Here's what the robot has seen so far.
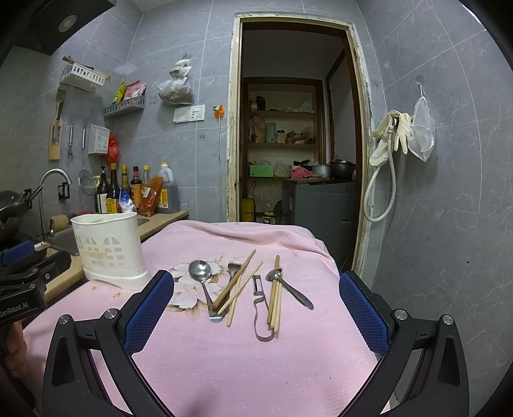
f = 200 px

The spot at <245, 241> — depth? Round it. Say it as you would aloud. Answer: fifty-three centimetres
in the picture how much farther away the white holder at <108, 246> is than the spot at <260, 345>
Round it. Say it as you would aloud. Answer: eight centimetres
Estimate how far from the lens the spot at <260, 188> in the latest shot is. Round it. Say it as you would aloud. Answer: two hundred eighteen centimetres
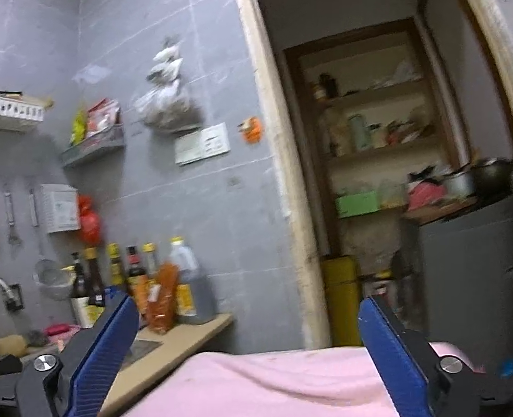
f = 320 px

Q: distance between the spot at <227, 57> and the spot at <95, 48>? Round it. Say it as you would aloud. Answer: sixty-five centimetres
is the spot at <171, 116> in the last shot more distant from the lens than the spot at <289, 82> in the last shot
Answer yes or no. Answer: no
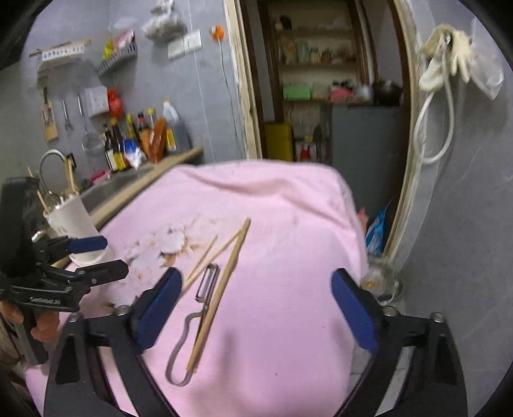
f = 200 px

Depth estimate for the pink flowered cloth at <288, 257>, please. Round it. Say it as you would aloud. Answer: twenty-three centimetres
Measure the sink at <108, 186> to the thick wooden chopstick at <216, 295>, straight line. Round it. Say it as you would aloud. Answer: eighty-eight centimetres
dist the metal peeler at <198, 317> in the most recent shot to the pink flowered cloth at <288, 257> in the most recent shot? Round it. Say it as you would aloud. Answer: thirteen centimetres
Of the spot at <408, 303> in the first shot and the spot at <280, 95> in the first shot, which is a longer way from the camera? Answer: the spot at <280, 95> in the first shot
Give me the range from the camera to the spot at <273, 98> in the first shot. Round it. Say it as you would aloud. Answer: two hundred eight centimetres
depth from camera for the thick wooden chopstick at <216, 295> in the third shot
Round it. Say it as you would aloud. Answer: twenty centimetres
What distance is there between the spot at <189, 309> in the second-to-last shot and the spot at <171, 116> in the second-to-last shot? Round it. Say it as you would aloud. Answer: fifty-five centimetres
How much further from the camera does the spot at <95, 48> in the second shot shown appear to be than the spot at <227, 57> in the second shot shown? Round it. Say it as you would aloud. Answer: twenty centimetres
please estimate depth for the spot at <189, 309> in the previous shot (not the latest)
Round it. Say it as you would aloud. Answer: eighty-five centimetres
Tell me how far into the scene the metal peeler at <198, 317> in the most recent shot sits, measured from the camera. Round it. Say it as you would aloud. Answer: eighteen centimetres
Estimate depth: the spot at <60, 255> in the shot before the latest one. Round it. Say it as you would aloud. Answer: ninety-six centimetres
